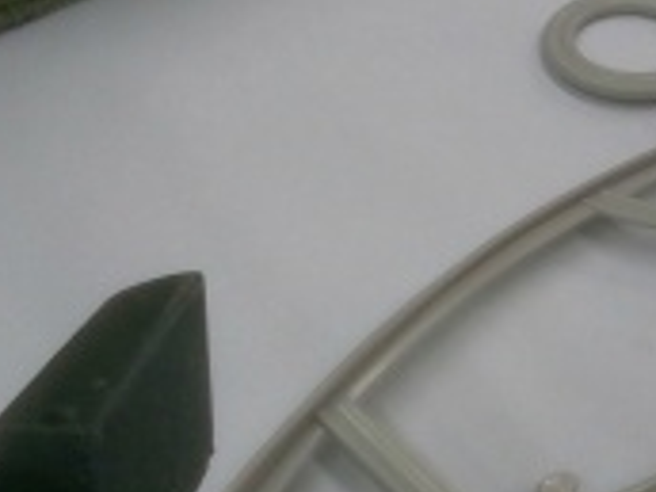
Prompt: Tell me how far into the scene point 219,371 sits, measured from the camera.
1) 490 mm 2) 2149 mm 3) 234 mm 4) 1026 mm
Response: 3

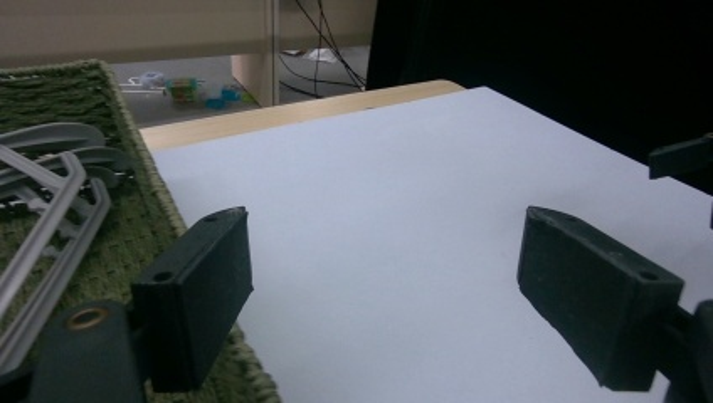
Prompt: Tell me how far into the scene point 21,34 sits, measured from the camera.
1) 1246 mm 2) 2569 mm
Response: 1

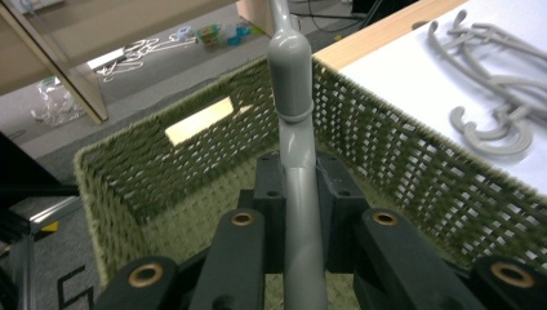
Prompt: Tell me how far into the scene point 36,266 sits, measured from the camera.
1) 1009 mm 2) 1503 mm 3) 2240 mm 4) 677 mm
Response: 1

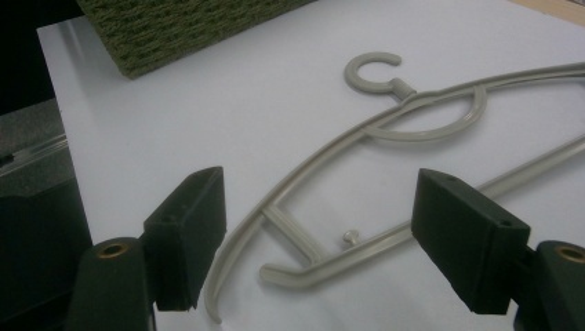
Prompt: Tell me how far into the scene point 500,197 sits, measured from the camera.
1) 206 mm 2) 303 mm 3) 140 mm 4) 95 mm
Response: 1

